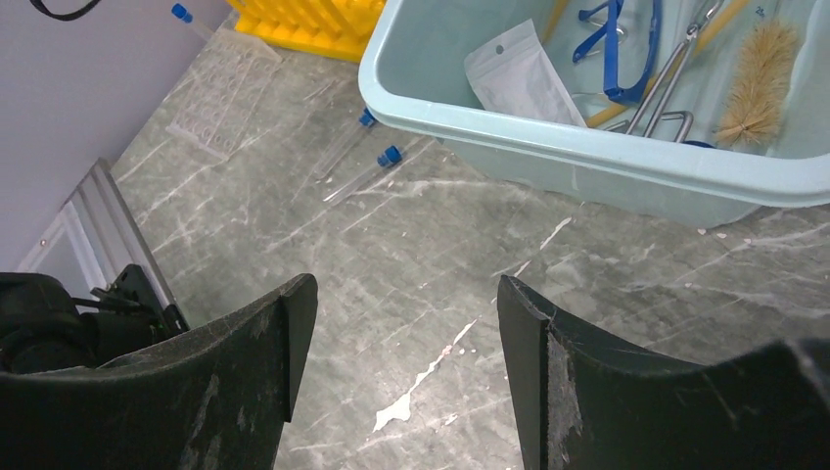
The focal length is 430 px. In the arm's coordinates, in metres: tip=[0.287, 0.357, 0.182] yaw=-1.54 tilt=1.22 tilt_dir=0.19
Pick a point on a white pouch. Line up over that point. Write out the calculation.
White pouch: pixel (517, 85)
Where the gripper would land: (513, 329)
Gap right in the image: about 0.025 m
Gap up in the image: about 0.160 m
Image right, in the arm's axes = (cos(yaw), sin(yaw)) = (cos(-1.54), sin(-1.54)) = (0.031, -1.000)
Image up, in the arm's axes = (-sin(yaw), cos(yaw)) = (1.000, 0.031)
Move = gap right * image right + gap up * image up = 0.025 * (0.031, -1.000) + 0.160 * (1.000, 0.031) = (0.161, -0.020) m
Target = tip + move = (0.287, 0.357) + (0.161, -0.020) = (0.448, 0.337) m
Distance to move = sqrt(0.161^2 + (-0.020)^2) = 0.162 m
Already lined up (within 0.02 m)? 0.162 >= 0.02, so no
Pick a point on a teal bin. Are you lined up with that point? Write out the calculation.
Teal bin: pixel (699, 186)
Where the gripper would land: (513, 329)
Gap right in the image: about 0.099 m
Gap up in the image: about 0.033 m
Image right, in the arm's axes = (cos(yaw), sin(yaw)) = (cos(-1.54), sin(-1.54)) = (0.031, -1.000)
Image up, in the arm's axes = (-sin(yaw), cos(yaw)) = (1.000, 0.031)
Move = gap right * image right + gap up * image up = 0.099 * (0.031, -1.000) + 0.033 * (1.000, 0.031) = (0.036, -0.098) m
Target = tip + move = (0.287, 0.357) + (0.036, -0.098) = (0.323, 0.259) m
Distance to move = sqrt(0.036^2 + (-0.098)^2) = 0.104 m
Lined up (within 0.02 m)? 0.104 >= 0.02, so no
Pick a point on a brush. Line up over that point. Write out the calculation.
Brush: pixel (751, 121)
Where the gripper would land: (513, 329)
Gap right in the image: about 0.145 m
Gap up in the image: about 0.095 m
Image right, in the arm's axes = (cos(yaw), sin(yaw)) = (cos(-1.54), sin(-1.54)) = (0.031, -1.000)
Image up, in the arm's axes = (-sin(yaw), cos(yaw)) = (1.000, 0.031)
Move = gap right * image right + gap up * image up = 0.145 * (0.031, -1.000) + 0.095 * (1.000, 0.031) = (0.099, -0.142) m
Target = tip + move = (0.287, 0.357) + (0.099, -0.142) = (0.386, 0.215) m
Distance to move = sqrt(0.099^2 + (-0.142)^2) = 0.173 m
Already lined up (within 0.02 m)? 0.173 >= 0.02, so no
